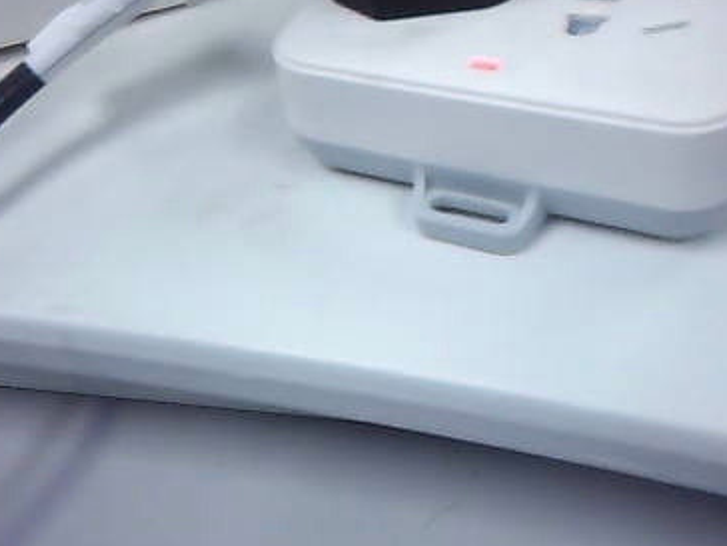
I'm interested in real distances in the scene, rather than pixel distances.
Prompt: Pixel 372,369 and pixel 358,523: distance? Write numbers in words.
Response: Three centimetres

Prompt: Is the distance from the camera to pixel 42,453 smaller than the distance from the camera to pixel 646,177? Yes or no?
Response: No

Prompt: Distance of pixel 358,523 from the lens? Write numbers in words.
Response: Seventeen centimetres

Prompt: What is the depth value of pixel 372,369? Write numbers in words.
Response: Fifteen centimetres

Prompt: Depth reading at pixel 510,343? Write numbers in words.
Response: Fifteen centimetres

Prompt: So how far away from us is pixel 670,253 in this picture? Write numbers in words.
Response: Fifteen centimetres

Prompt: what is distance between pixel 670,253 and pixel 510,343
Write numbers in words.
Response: Three centimetres

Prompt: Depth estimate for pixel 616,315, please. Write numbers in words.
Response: Fifteen centimetres

